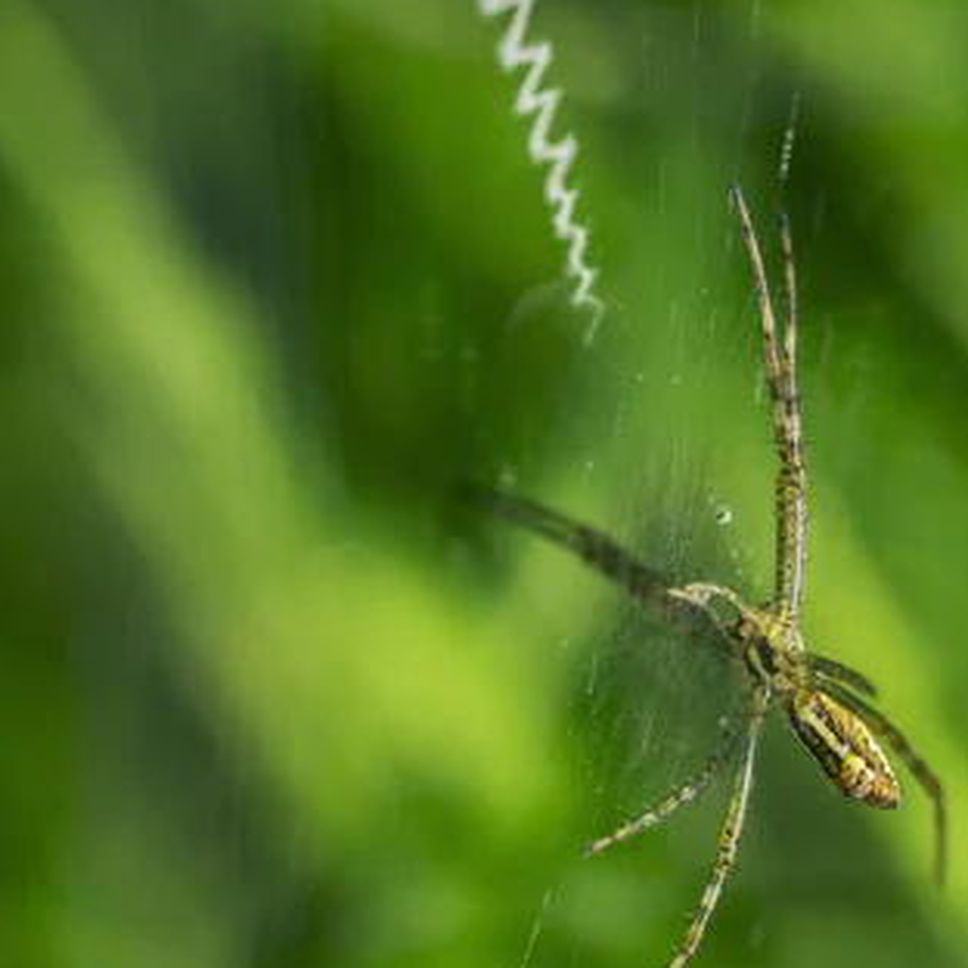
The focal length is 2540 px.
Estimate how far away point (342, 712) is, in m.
0.11
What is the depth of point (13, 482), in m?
0.11
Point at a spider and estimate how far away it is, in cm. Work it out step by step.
Location: (752, 643)
Edge pixels: (690, 960), (733, 184)
Size in the image = √((733 - 690)² + (960 - 184)²) = 777 px
Physical size ≈ 3.3 cm
Distance = focal length × physical size / size in the image = 2540 × 3.3 / 777 = 10.8 cm
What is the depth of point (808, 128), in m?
0.11
